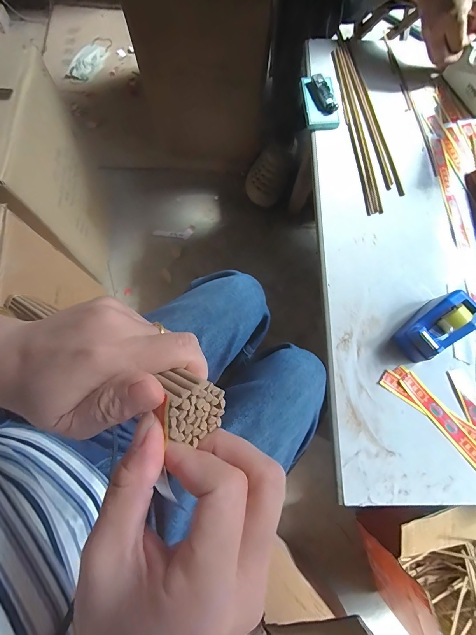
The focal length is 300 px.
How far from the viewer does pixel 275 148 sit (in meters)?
0.902

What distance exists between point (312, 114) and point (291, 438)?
52.2 centimetres

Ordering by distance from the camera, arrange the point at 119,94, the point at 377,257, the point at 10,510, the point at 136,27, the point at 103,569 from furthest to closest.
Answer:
the point at 119,94, the point at 136,27, the point at 377,257, the point at 10,510, the point at 103,569

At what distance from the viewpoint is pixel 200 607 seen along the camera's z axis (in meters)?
0.100

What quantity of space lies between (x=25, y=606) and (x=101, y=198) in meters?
0.891

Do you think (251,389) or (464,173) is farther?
(464,173)

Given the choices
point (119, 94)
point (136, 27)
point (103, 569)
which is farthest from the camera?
point (119, 94)

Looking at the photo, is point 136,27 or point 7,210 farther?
point 136,27

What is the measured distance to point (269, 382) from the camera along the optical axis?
15.66 inches

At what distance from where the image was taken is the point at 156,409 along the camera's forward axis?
0.135 meters

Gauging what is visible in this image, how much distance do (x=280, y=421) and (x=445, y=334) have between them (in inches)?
9.55

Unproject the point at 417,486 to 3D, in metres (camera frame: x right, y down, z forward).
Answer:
(0.230, 0.216, 0.382)

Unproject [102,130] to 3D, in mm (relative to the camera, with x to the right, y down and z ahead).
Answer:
(-445, -612, 977)

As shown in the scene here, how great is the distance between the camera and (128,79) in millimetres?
1023

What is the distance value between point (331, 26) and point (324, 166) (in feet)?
1.372

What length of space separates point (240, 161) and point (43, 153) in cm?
56.4

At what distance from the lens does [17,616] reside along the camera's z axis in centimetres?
17.2

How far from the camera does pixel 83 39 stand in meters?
1.050

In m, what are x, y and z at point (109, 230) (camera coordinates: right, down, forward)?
(-0.379, -0.256, 0.877)

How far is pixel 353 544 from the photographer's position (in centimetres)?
75.1

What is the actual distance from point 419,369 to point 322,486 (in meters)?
0.514

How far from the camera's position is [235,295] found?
42.0cm
